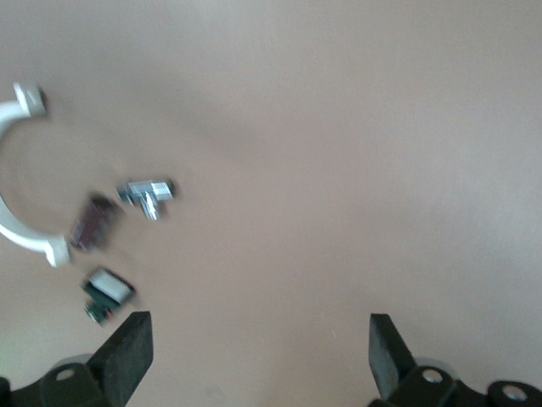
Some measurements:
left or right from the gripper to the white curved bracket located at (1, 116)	Left
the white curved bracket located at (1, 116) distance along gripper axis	24.3 cm
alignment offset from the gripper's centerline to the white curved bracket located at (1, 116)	29.5 cm left; 12.6 cm up
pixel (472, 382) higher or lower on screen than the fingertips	Lower
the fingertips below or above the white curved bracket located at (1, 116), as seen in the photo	Below
